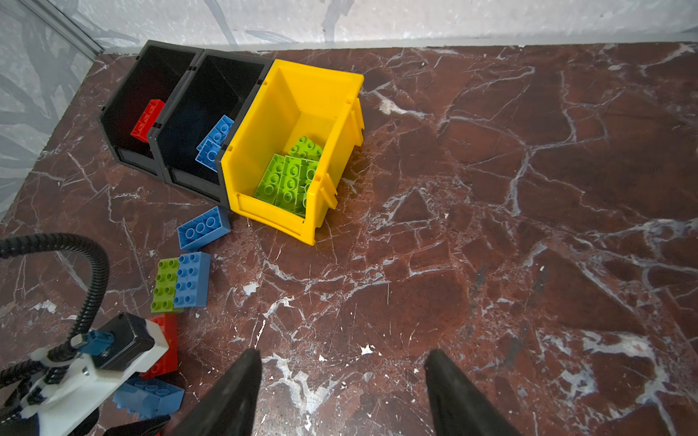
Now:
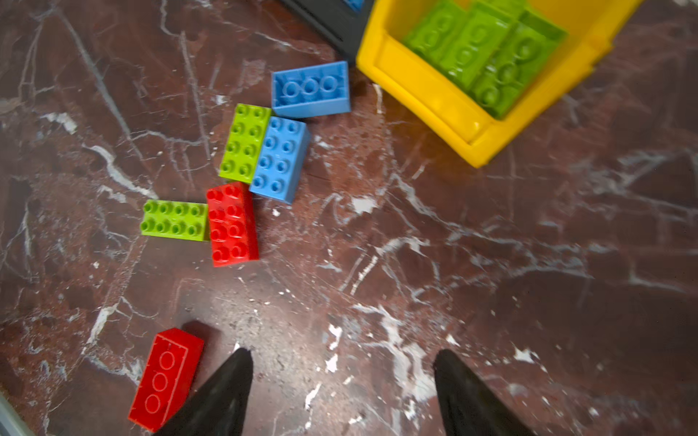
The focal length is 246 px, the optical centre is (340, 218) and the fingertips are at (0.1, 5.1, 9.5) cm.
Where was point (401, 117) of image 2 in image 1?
[262, 224]
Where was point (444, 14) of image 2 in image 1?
[278, 163]
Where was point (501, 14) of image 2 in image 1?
[301, 156]
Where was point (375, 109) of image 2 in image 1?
[246, 225]
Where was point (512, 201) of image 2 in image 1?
[334, 251]
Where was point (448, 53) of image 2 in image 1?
[283, 184]
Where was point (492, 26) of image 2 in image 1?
[299, 165]
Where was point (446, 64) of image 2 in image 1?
[281, 189]
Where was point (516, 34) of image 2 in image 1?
[306, 167]
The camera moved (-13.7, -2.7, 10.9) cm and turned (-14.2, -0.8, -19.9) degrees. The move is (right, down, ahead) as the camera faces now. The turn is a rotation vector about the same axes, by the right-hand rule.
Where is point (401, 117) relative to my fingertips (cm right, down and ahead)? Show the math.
Match in image 1: (262, 224)
Lens distortion: small
With the camera's turn undone = (262, 224) rotated by (14.2, 0.8, 19.9) degrees = (276, 136)
Disparity in x = 276 - 401 = -125 px
Pixels from centre = 276 - 340 = -64 px
Depth = (focal length * move right - pixels from centre * move ahead) / disparity = (246 * (-13.7) - (-64) * 10.9) / (-125) = (-3370.2 - (-697.6)) / (-125) = -2672.6 / (-125) = 21.4 cm
Right of the camera ≈ 5.3 cm
Down from the camera ≈ -8.2 cm
From the fingertips = (right, down, depth) - fingertips = (5.3, -8.2, 21.4) - (0.1, 5.1, 9.5) = (5.2, -13.3, 11.9) cm
Between the fingers? no
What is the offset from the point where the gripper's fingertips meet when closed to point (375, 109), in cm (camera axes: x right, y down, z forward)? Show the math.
Match in image 1: (246, 225)
Lens distortion: small
With the camera's turn undone = (246, 225) rotated by (14.2, 0.8, 19.9) degrees = (260, 131)
Disparity in x = 260 - 375 = -115 px
Pixels from centre = 260 - 340 = -80 px
Depth = (focal length * move right - pixels from centre * move ahead) / disparity = (246 * (-13.7) - (-80) * 10.9) / (-115) = (-3370.2 - (-872)) / (-115) = -2498.2 / (-115) = 21.7 cm
Right of the camera ≈ 3.1 cm
Down from the camera ≈ -9.0 cm
From the fingertips = (right, down, depth) - fingertips = (3.1, -9.0, 21.7) - (0.1, 5.1, 9.5) = (3.0, -14.1, 12.2) cm
Between the fingers? no
